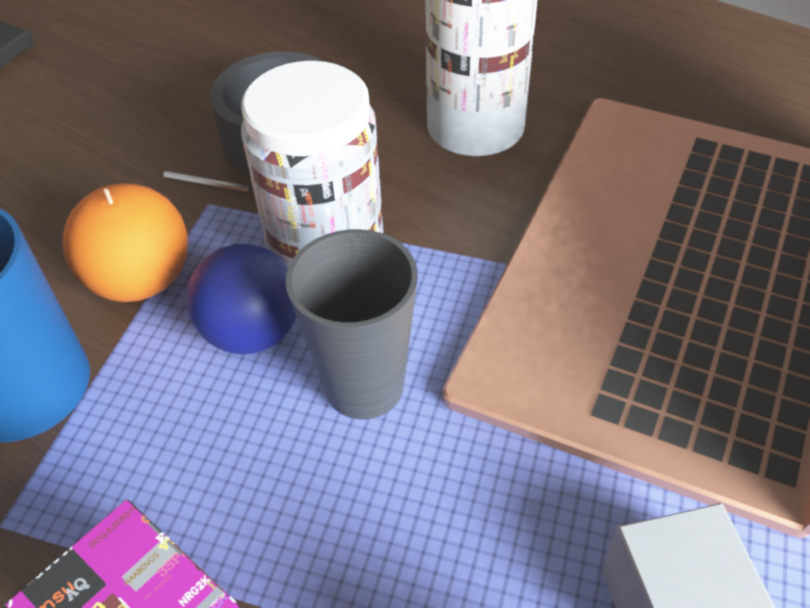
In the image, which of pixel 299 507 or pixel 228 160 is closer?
pixel 299 507

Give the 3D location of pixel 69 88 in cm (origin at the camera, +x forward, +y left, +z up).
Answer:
(71.7, 28.0, 18.0)

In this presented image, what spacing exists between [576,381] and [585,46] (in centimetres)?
35.9

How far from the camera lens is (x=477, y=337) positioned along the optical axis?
0.521 metres

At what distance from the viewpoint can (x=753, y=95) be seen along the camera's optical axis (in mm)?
684

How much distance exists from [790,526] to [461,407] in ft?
0.597

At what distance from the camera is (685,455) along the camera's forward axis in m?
0.465

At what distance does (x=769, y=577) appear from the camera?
0.433 metres

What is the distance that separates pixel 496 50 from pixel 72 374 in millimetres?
341

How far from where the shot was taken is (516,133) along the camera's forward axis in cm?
64.9

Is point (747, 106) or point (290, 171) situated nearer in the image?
point (290, 171)

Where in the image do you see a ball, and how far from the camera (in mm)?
(240, 299), 485 mm

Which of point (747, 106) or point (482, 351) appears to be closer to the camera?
point (482, 351)

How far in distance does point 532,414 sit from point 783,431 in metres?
0.137

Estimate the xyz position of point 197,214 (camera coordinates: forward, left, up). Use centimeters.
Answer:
(61.5, 14.9, 6.4)

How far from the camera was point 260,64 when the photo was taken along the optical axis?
654 millimetres

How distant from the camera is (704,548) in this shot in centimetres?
38.9

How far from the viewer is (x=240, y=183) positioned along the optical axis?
635 millimetres
